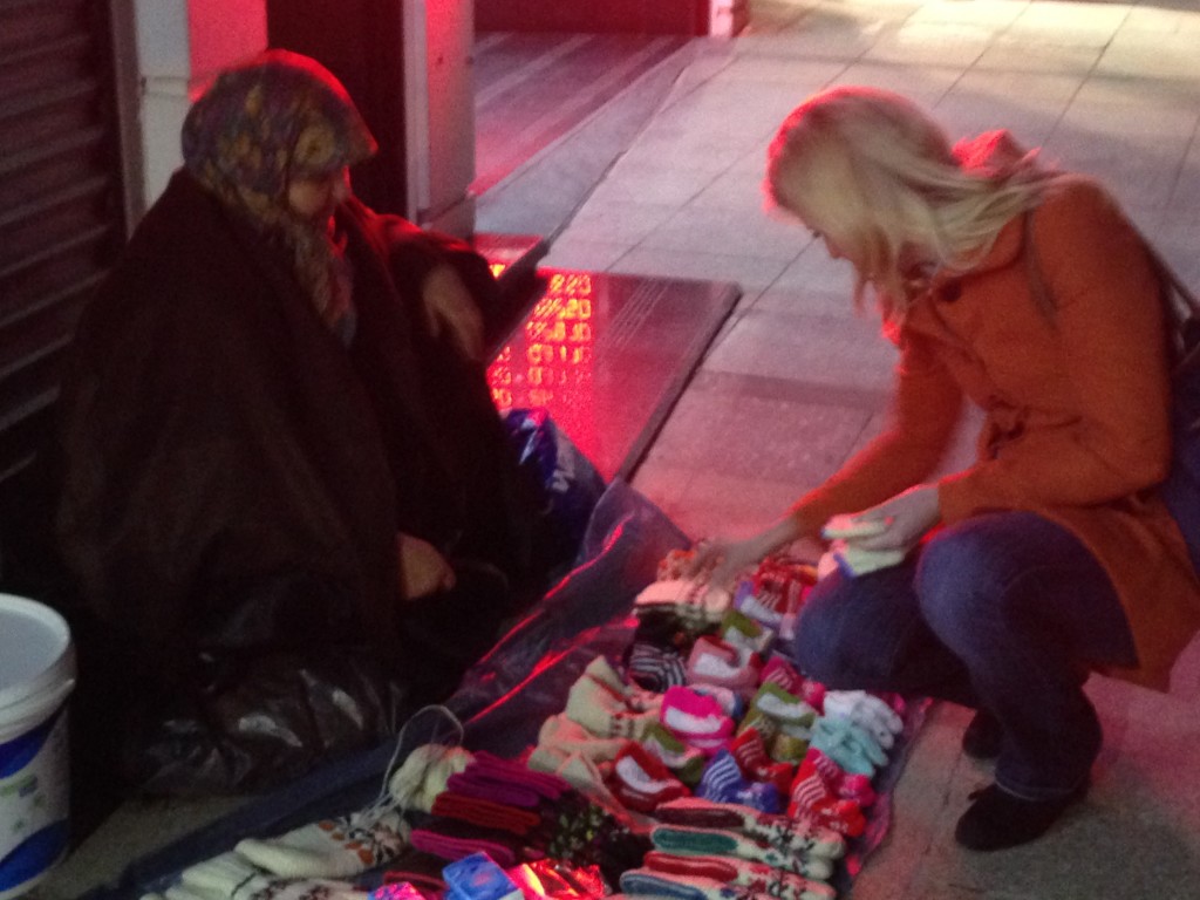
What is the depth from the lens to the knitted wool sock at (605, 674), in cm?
334.2
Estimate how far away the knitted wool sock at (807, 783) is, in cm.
294.1
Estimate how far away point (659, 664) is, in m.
3.39
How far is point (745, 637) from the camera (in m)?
3.46
